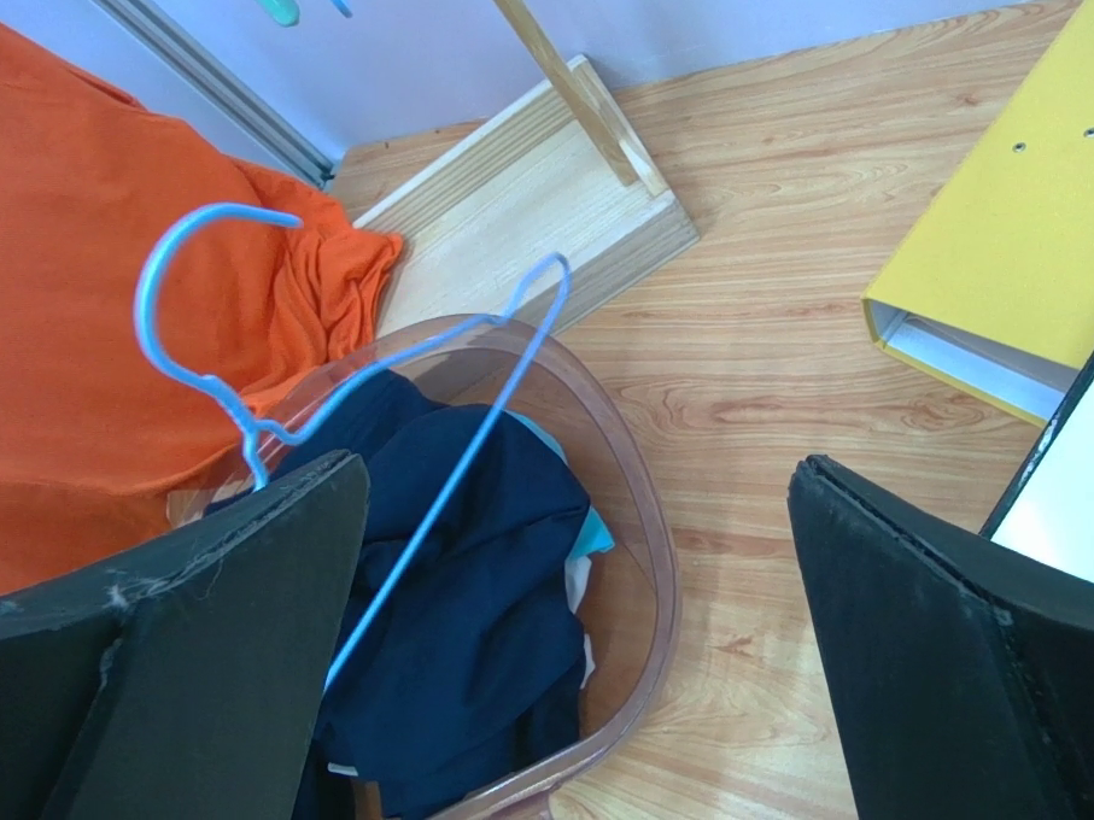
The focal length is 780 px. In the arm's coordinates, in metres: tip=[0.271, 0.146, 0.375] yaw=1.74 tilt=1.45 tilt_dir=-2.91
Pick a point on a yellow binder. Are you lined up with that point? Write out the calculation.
Yellow binder: at (1080, 170)
Where the gripper would land, going straight down: (893, 720)
Offset right in the picture ≈ 0.164 m
Offset up in the picture ≈ 0.248 m
Picture right, in the arm's axes = (cos(yaw), sin(yaw)) = (cos(1.74), sin(1.74)) = (-0.168, 0.986)
Picture up, in the arm's axes = (-sin(yaw), cos(yaw)) = (-0.986, -0.168)
Move = offset right × picture right + offset up × picture up = 0.164 × (-0.168, 0.986) + 0.248 × (-0.986, -0.168) = (-0.272, 0.120) m
Goal = tip + move = (0.271, 0.146) + (-0.272, 0.120) = (-0.001, 0.266) m
Length of the move = √((-0.272)² + 0.120²) = 0.297 m
Lined up (within 0.02 m)? 0.297 ≥ 0.02, so no
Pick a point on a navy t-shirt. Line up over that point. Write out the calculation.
Navy t-shirt: at (492, 604)
Where the gripper would land, going straight down: (893, 720)
Offset right in the picture ≈ -0.188 m
Offset up in the picture ≈ 0.060 m
Picture right, in the arm's axes = (cos(yaw), sin(yaw)) = (cos(1.74), sin(1.74)) = (-0.168, 0.986)
Picture up, in the arm's axes = (-sin(yaw), cos(yaw)) = (-0.986, -0.168)
Move = offset right × picture right + offset up × picture up = -0.188 × (-0.168, 0.986) + 0.060 × (-0.986, -0.168) = (-0.028, -0.195) m
Goal = tip + move = (0.271, 0.146) + (-0.028, -0.195) = (0.243, -0.049) m
Length of the move = √((-0.028)² + (-0.195)²) = 0.197 m
Already lined up (within 0.02 m)? 0.197 ≥ 0.02, so no
